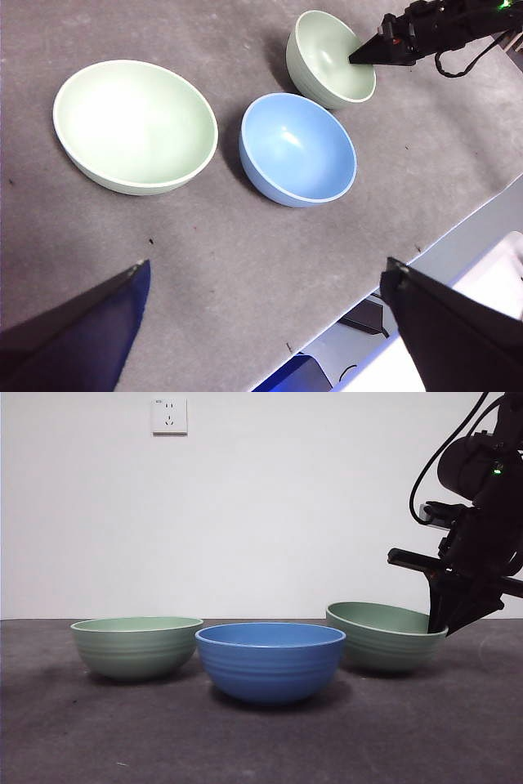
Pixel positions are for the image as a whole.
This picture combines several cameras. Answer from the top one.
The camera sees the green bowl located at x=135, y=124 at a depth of 14.9 in.
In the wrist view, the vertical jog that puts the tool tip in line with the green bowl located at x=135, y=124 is 0.3 in up.
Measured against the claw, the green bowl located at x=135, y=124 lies left.
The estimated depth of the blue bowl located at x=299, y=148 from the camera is 17.7 in.
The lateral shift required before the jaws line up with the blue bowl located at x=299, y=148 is 1.5 in to the right.
